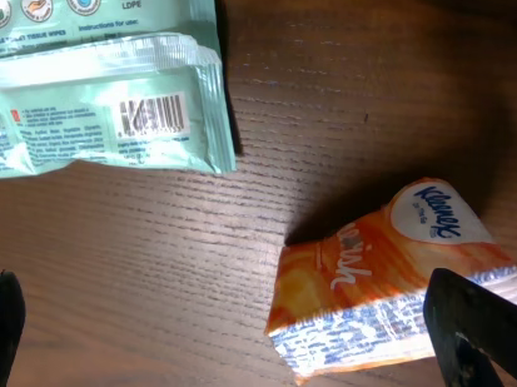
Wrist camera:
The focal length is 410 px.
1. If the robot visits the orange pocket tissue pack at (347, 326) first and then the barcode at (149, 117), which way does it travel between them, right or left? Answer in JSON.
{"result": "left"}
2. Imagine showing someone this image flipped left-to-right; which object would they see farther right, the orange pocket tissue pack at (347, 326) or the barcode? Answer in JSON.
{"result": "the barcode"}
3. To tow the wipes pack at (115, 100) toward the nearer side edge of the picture, do you pull it left? Answer in JSON.
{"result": "yes"}
